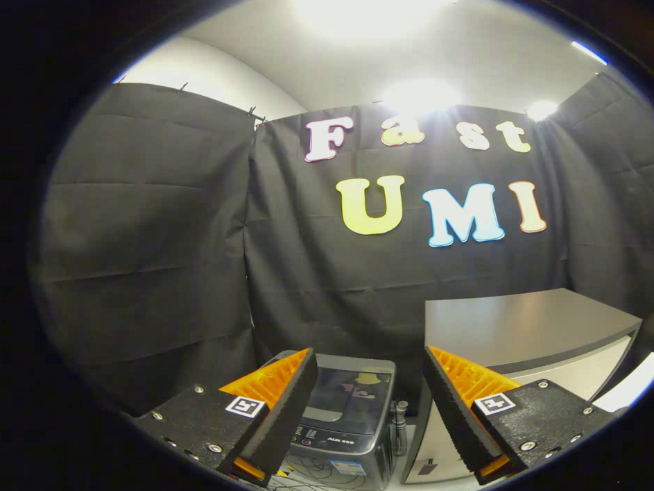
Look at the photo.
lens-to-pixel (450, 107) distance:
38.7 inches
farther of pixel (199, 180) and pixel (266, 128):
pixel (266, 128)
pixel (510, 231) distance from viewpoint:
30.5 inches
